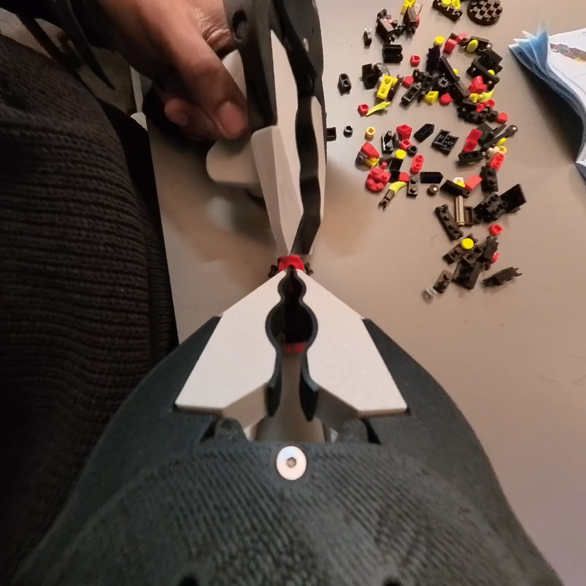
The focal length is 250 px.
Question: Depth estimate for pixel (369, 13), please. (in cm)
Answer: Around 23.1 centimetres.

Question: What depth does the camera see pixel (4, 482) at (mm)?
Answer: Around 112 millimetres.

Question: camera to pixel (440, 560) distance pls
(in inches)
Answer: Around 1.5 inches.

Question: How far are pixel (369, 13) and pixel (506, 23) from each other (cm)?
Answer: Around 13.2 centimetres.

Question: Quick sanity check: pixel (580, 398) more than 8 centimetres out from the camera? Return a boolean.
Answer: True

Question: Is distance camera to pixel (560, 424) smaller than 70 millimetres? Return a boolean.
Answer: False

